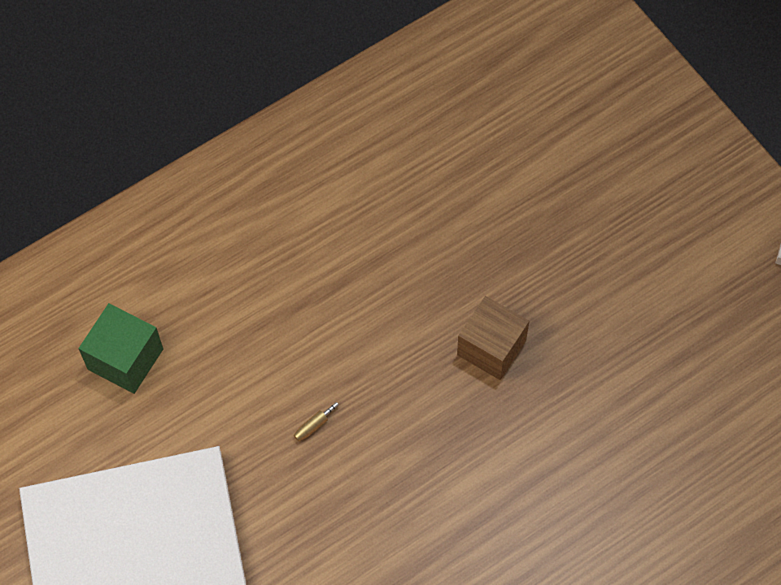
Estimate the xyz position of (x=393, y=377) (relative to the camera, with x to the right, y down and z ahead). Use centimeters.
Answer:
(0.2, 6.4, 133.4)

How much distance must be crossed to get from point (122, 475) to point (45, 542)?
7.2cm

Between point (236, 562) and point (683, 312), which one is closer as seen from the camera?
point (236, 562)

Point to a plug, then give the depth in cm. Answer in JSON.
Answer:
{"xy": [313, 423], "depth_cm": 130.9}

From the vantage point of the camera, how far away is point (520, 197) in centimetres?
139.7

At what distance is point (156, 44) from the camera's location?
2.27 metres

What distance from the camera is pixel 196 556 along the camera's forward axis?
1.26 metres

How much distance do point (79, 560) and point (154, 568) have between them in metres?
0.05

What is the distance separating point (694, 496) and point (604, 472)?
6.8cm

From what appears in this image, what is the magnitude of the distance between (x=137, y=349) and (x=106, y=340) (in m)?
0.02

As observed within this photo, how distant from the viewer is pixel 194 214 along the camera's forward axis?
1393 mm

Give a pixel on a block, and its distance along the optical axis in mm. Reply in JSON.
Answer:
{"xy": [492, 337], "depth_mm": 1305}

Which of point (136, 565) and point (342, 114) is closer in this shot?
point (136, 565)

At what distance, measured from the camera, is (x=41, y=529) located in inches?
49.83

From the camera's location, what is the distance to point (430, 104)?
1433 mm

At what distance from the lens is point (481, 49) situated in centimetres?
145.4

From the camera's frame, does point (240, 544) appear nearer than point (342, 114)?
Yes

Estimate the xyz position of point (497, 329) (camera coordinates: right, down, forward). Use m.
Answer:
(0.079, 0.027, 1.308)

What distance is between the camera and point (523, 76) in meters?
1.44
